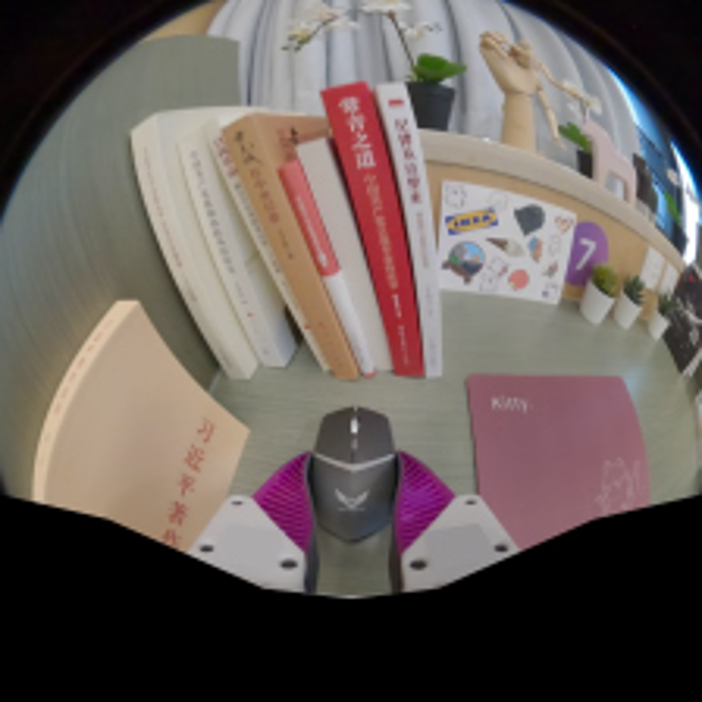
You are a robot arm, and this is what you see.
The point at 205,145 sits 4.9 inches from the camera.
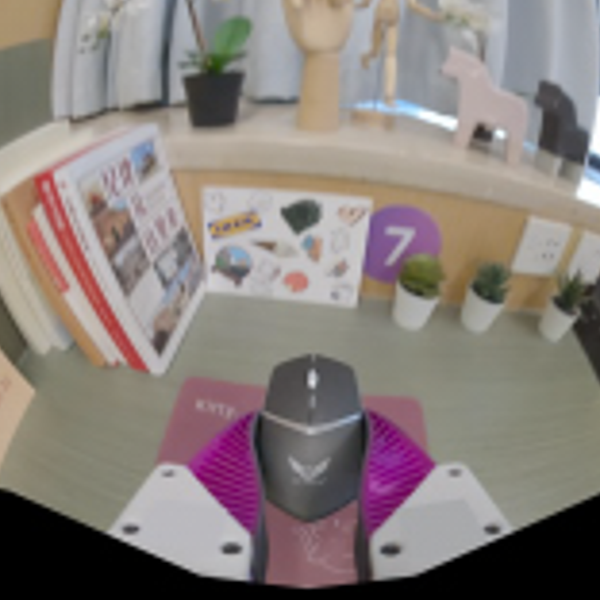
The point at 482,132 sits 18.5 inches from the camera.
